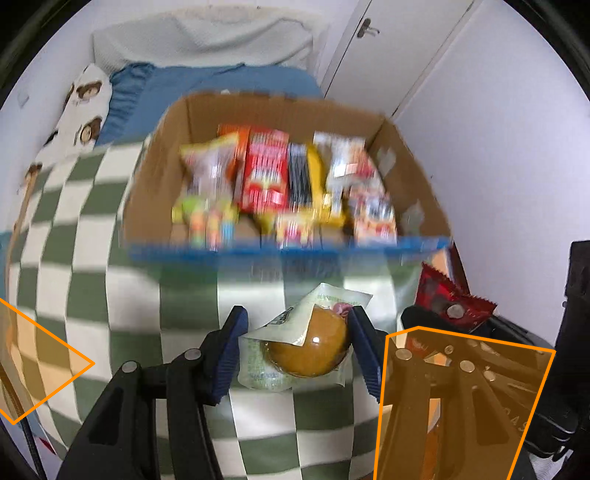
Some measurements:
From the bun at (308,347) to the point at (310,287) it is 16.6 centimeters.
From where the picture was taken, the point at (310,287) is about 26.4 centimeters away.
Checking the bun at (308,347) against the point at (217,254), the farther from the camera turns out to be the point at (217,254).
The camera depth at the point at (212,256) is 16.0 centimeters.
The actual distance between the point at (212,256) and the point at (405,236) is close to 26.3 centimeters.
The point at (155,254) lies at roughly 14.5 centimeters from the camera.
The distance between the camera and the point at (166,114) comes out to 20.4 centimeters.
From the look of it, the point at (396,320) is 27.6 centimeters from the camera.
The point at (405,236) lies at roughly 30.4 centimeters from the camera.
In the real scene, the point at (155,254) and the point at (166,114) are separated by 18.3 centimeters, point to point.
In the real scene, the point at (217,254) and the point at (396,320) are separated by 24.4 centimeters, point to point.
